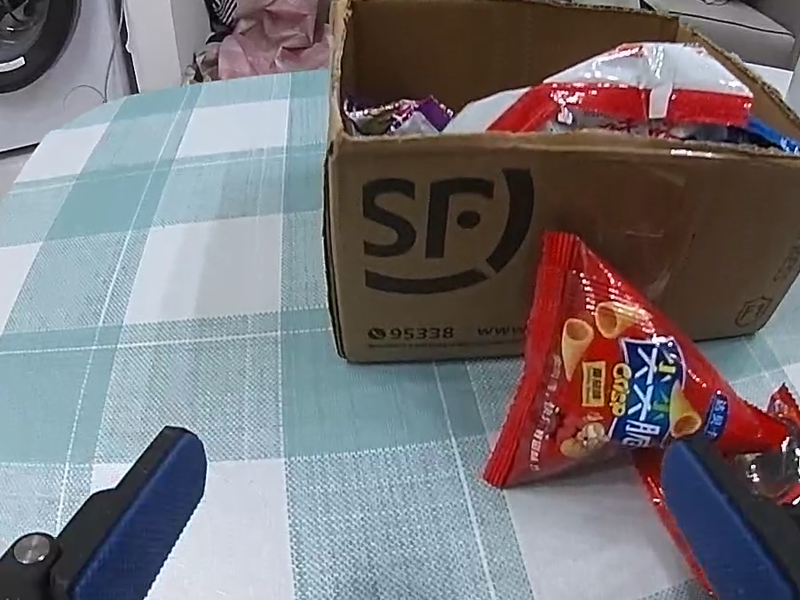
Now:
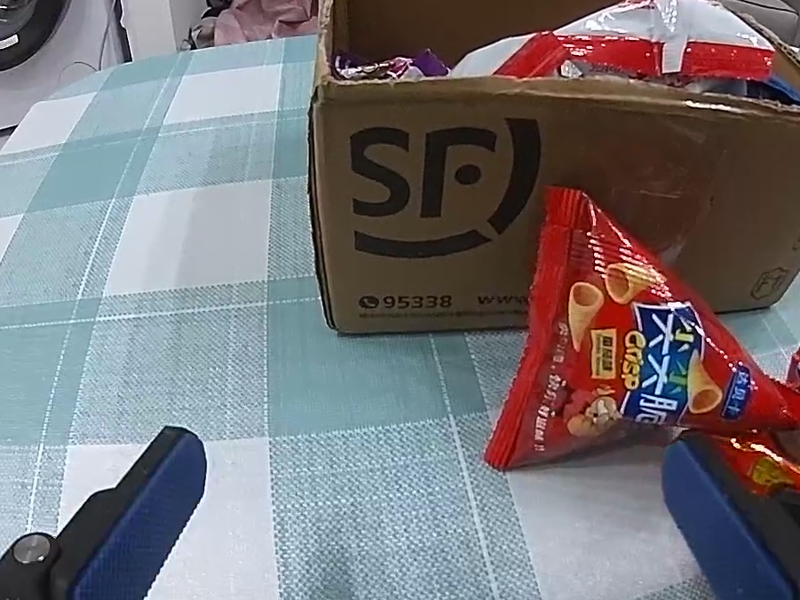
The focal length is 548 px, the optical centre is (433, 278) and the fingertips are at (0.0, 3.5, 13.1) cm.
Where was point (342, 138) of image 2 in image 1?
[354, 188]
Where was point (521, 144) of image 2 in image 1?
[516, 191]
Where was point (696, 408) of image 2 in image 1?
[677, 433]
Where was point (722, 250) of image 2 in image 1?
[705, 282]
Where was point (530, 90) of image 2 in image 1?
[524, 144]
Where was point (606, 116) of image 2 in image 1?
[594, 165]
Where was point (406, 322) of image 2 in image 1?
[411, 352]
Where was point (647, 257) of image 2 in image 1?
[634, 295]
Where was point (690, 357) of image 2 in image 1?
[672, 386]
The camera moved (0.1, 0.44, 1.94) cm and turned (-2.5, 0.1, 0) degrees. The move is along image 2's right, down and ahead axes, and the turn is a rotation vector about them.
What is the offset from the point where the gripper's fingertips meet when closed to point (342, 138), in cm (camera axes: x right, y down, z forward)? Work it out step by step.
In image 1: (354, 188)
Lens distortion: too large to triangulate
Estimated depth ~ 16.8 cm
Right of the camera ~ -2.9 cm
Down from the camera ~ -4.4 cm
From the fingertips = (right, down, depth) - fingertips = (-2.9, -4.4, 16.8) - (0.0, 3.5, 13.1) = (-2.9, -7.9, 3.7) cm
Is that point where the fingertips would close? no
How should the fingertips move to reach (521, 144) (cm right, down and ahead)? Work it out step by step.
In image 1: (516, 191)
Lens distortion: too large to triangulate
Estimated depth ~ 17.5 cm
Right of the camera ~ 2.9 cm
Down from the camera ~ -4.4 cm
From the fingertips = (right, down, depth) - fingertips = (2.9, -4.4, 17.5) - (0.0, 3.5, 13.1) = (2.9, -7.9, 4.4) cm
Is that point where the fingertips would close? no
